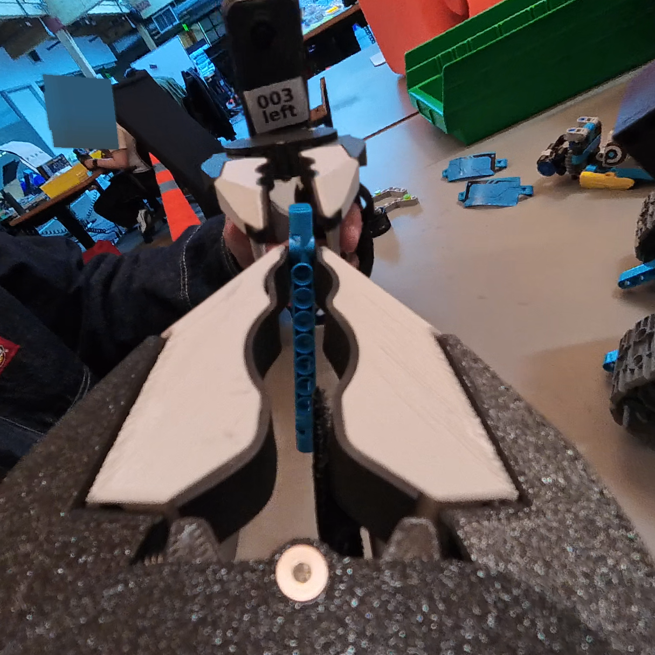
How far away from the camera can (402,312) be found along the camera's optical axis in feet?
0.338

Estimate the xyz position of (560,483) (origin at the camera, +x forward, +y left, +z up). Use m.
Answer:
(0.069, -0.035, -0.023)

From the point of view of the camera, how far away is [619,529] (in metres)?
0.064

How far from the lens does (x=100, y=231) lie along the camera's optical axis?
4066 mm

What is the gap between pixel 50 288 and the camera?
405 millimetres

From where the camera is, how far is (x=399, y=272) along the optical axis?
15.65 inches

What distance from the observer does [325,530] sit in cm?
10.8

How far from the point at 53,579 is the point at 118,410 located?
27 mm

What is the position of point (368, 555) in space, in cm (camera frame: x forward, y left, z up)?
(21.4, -1.8, -10.5)

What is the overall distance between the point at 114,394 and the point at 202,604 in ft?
0.142

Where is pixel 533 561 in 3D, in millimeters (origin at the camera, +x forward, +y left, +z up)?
(60, -26, -30)

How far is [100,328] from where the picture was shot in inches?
16.46

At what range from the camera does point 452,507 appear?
6.6 cm

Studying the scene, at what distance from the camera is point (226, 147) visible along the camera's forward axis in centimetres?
25.8
